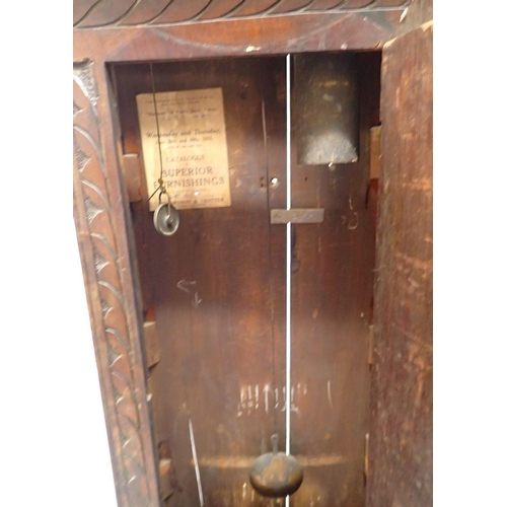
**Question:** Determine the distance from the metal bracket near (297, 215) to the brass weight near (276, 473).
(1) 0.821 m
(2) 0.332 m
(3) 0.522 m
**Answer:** 3

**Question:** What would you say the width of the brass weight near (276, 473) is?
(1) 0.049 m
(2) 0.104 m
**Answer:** 2

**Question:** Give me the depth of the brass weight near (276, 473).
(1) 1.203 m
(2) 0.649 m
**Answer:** 1

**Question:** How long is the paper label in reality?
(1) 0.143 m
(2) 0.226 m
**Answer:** 2

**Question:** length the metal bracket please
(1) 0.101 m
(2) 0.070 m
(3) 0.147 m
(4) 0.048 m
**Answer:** 1

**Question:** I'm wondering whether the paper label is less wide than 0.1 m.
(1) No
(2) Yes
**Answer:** 1

